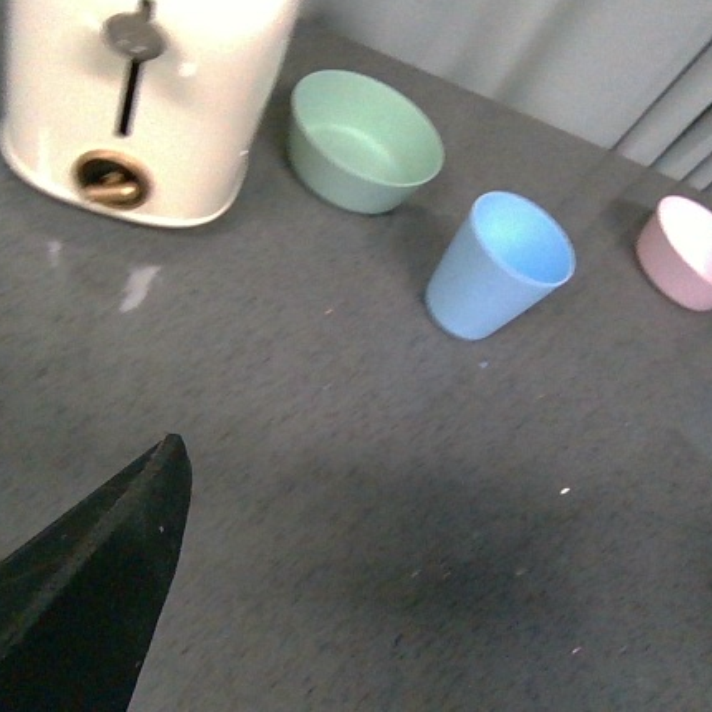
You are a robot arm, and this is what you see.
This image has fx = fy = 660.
remaining stroke from the fingertips to the white toaster seen at 148,24 - 8.4 in
Camera frame vertical offset sign from the gripper's centerline for the white toaster seen at 148,24 - up
the white toaster seen at 148,24 offset left or right of the gripper - 4.2 in to the left
